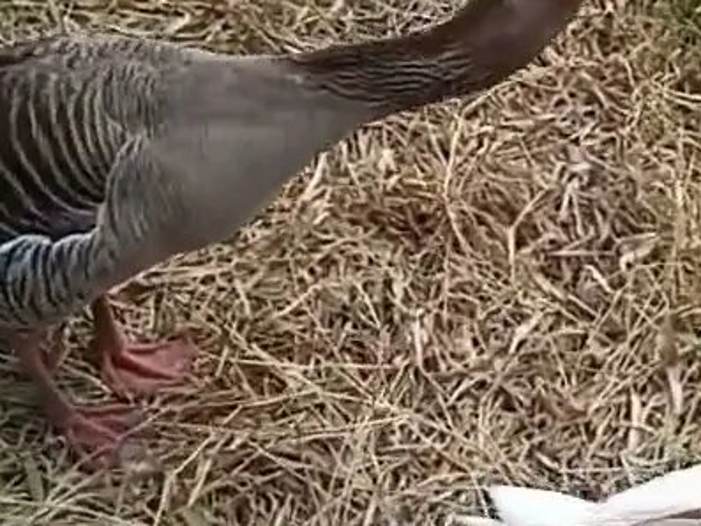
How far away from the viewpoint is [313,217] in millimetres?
2827

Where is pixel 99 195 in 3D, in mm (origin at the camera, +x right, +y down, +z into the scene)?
(-320, -88, 2336)

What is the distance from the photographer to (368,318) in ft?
8.82

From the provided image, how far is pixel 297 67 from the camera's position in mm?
2330

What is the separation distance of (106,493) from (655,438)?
2.56 feet

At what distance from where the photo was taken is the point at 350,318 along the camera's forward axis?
2.70 meters

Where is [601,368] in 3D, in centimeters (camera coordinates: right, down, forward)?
(37, 16, 257)

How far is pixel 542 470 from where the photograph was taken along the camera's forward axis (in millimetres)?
2467

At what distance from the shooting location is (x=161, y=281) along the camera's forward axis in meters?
2.78

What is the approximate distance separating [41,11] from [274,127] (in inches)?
38.2

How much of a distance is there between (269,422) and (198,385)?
0.13 m

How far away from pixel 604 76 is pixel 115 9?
868 mm

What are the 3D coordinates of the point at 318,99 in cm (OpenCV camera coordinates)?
(-4, -21, 232)

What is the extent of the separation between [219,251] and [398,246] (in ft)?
0.92

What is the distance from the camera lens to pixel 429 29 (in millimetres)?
2209

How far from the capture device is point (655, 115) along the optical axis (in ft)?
9.51

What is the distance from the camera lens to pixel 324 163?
9.57 ft

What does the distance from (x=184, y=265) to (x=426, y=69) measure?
71cm
